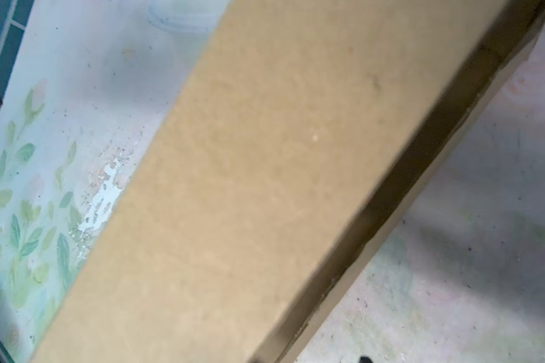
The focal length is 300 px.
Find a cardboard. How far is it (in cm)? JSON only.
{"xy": [358, 18], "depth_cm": 6.1}
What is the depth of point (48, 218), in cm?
36.8
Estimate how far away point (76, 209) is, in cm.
34.4
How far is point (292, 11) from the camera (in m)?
0.06
